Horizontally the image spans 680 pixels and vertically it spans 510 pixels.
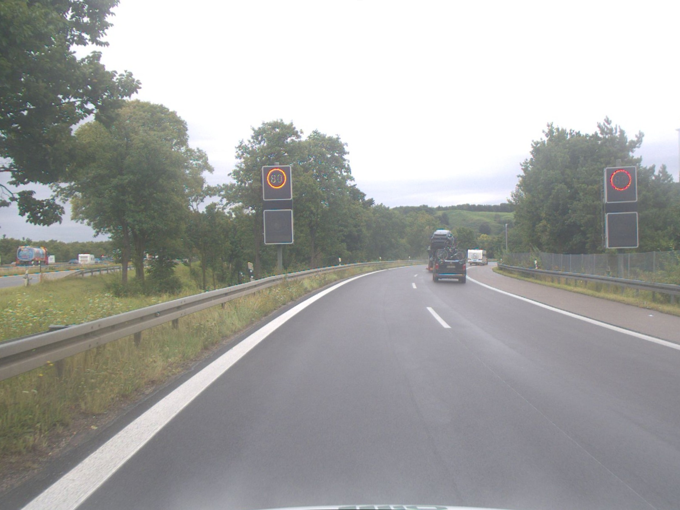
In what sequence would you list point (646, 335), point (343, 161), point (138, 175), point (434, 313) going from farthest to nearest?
1. point (343, 161)
2. point (138, 175)
3. point (434, 313)
4. point (646, 335)

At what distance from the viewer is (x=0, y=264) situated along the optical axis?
9943 millimetres

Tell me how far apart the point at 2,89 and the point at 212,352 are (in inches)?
185

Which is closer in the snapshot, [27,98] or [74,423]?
[74,423]

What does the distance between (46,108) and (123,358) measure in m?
3.76

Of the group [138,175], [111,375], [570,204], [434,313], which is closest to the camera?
[111,375]

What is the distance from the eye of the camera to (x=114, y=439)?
5686 millimetres

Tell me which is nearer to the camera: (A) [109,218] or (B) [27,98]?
(B) [27,98]

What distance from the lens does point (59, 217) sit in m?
11.7

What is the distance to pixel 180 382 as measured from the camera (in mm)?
8136

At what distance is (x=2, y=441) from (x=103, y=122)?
5.60 metres

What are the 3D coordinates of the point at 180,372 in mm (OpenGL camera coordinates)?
(-1955, -1375, -8467)

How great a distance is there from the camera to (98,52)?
32.3 ft

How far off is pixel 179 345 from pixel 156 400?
9.53 ft

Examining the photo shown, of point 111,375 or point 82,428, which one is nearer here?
point 82,428

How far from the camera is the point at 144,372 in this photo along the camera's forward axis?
300 inches

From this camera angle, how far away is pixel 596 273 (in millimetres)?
35771

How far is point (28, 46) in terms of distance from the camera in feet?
28.9

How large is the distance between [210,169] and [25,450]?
4908 cm

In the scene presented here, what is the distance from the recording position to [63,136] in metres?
10.2

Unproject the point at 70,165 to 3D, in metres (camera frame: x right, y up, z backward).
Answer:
(-4.26, 1.36, -10.96)

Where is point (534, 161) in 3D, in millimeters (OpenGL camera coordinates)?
(17976, 8244, -63075)

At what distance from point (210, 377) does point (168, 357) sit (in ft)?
2.96
